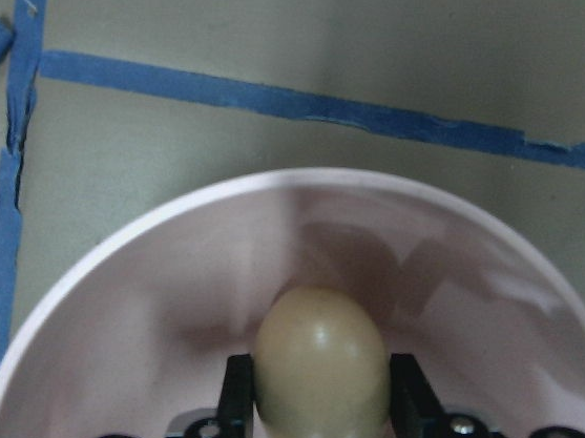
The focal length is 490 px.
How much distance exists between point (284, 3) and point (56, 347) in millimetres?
124

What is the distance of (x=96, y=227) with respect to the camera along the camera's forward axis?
0.537ft

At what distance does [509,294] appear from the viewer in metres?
0.16

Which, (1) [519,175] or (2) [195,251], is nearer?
(2) [195,251]

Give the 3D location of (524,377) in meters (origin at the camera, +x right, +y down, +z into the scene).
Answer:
(0.076, 0.052, 0.161)

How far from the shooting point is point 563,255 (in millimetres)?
182

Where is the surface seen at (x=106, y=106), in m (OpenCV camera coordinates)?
(-0.062, -0.037, 0.159)

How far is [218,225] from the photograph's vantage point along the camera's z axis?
14.6cm

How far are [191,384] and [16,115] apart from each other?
107 mm

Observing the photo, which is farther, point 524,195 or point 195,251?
point 524,195

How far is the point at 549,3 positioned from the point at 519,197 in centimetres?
6.9

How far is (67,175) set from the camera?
161 mm

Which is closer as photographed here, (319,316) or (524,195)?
(319,316)

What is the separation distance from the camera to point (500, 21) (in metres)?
0.17

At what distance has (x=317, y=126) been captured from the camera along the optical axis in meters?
0.17

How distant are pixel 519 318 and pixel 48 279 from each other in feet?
0.52

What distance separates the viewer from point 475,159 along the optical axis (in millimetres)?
174

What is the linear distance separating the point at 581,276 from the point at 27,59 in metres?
0.21

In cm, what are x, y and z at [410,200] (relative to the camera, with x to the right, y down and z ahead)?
(3.5, -0.6, 14.7)

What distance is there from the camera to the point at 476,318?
162 millimetres
